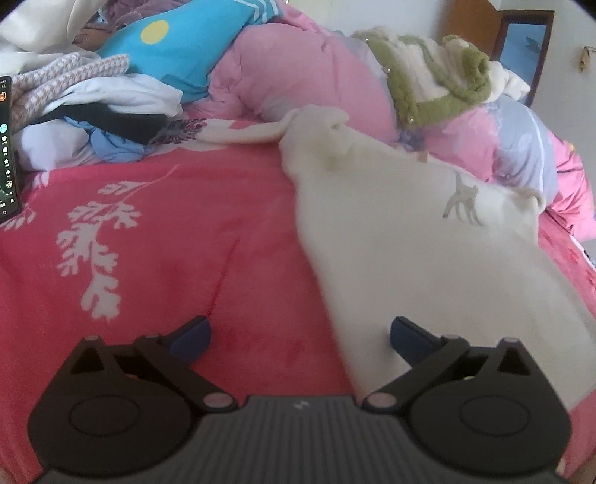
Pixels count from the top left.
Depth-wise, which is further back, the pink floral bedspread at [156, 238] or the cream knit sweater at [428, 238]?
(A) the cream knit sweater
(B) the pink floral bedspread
A
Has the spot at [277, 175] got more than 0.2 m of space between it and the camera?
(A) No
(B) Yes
B
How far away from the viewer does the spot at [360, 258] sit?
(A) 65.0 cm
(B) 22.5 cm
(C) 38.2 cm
B
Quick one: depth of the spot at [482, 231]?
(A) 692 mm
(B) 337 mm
B
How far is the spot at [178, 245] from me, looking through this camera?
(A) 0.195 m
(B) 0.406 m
A
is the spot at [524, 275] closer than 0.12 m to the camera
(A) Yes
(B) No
B
